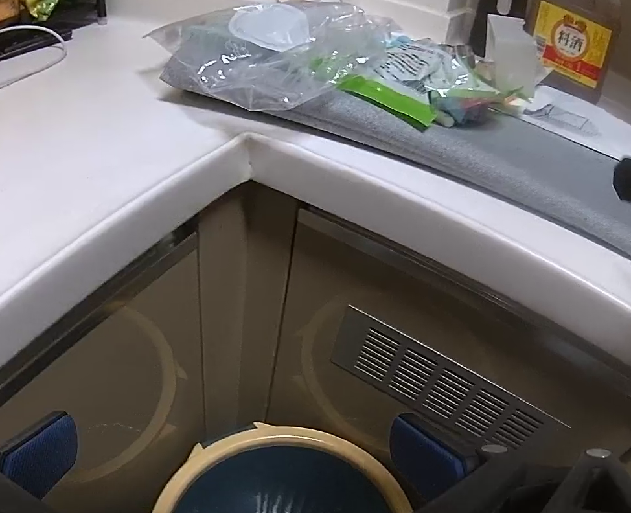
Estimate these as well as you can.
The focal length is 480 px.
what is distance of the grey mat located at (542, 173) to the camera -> 13.6 inches.
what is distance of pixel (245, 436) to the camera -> 20.6 inches.
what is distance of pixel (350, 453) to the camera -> 20.5 inches.
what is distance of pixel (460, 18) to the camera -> 26.8 inches.
